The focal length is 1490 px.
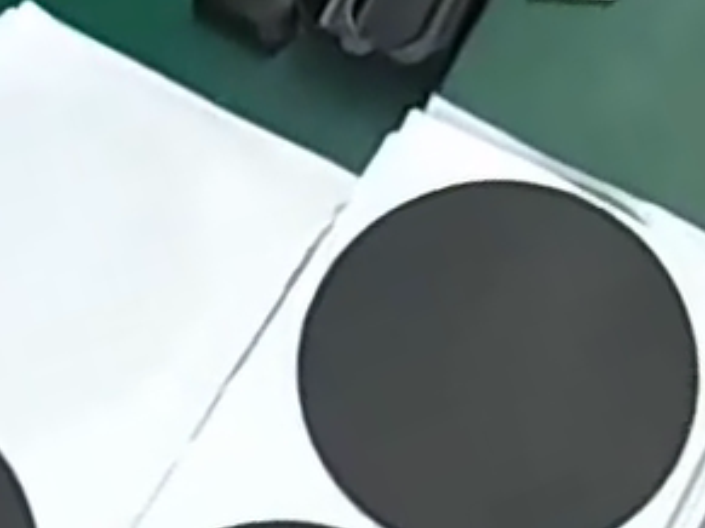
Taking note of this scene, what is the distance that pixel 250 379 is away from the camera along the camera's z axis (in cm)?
36.6

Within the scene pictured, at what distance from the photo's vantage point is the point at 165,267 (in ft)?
1.24

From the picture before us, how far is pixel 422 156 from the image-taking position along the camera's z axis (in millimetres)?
383

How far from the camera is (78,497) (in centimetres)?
35.9

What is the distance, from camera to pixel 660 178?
47.7 centimetres

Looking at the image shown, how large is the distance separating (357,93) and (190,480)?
0.568 ft

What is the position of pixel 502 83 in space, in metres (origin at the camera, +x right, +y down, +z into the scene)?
(0.051, -0.061, 0.499)

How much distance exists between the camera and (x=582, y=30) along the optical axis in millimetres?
502

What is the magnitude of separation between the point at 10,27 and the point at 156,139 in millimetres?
55

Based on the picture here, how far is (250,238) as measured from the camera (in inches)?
14.98

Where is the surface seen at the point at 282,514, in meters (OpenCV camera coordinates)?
(-0.016, 0.058, 0.352)

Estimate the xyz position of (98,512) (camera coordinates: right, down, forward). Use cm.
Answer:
(-5.9, 5.8, 35.9)

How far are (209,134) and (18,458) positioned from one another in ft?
0.31

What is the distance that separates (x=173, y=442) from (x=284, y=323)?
39mm

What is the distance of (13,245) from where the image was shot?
38.2 cm

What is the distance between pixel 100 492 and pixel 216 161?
89 mm

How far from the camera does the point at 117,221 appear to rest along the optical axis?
38.4cm
